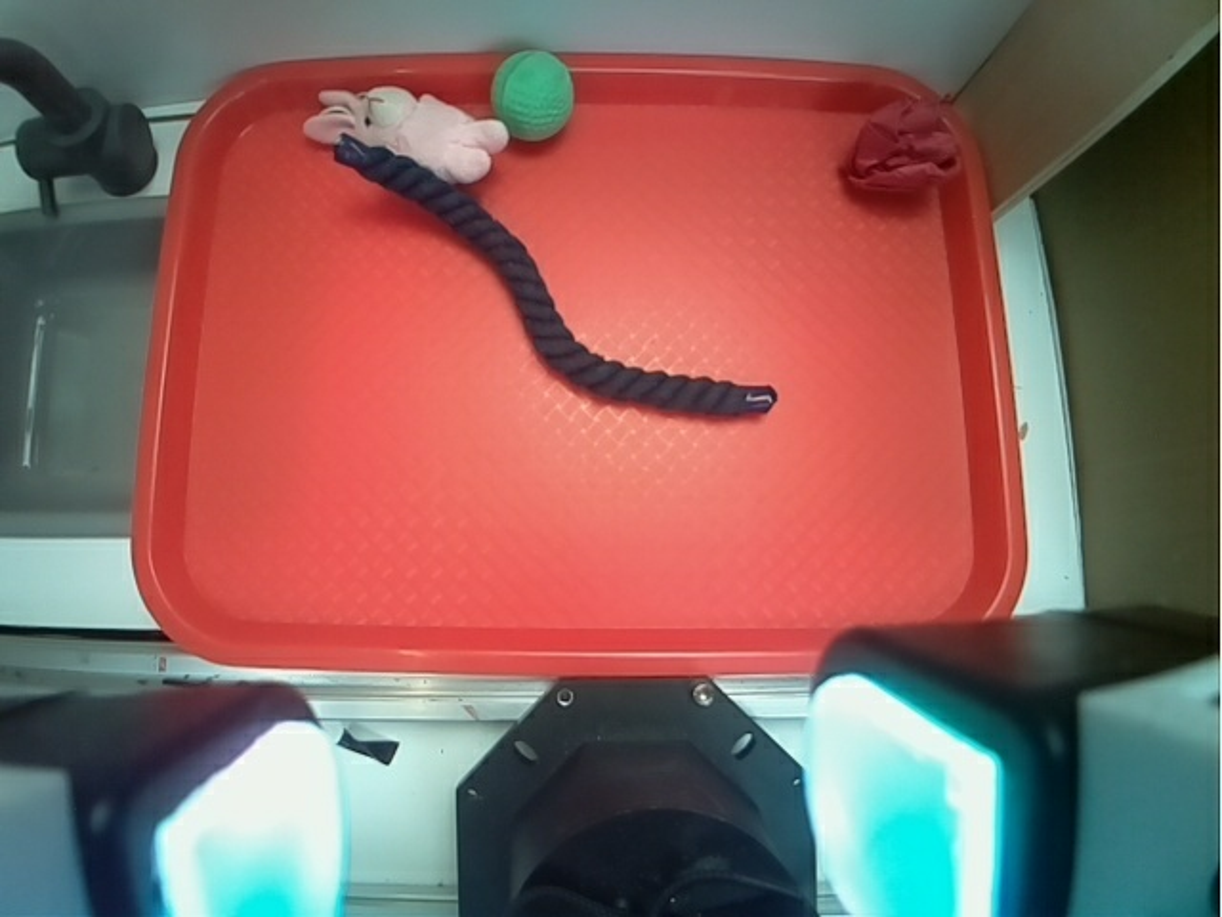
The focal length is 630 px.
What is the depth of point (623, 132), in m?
0.316
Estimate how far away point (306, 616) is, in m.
0.293
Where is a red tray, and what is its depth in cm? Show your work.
Pixel: (575, 554)
Edges: (149, 365), (1007, 365)
Span in the image = 1007 - 149 = 858 px
Real span ~ 41.4 cm
Distance = focal length * real span / span in the image = 630 * 41.4 / 858 = 30.4 cm
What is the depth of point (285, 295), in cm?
30.7
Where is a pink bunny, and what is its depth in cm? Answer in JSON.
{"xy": [411, 130], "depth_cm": 28.7}
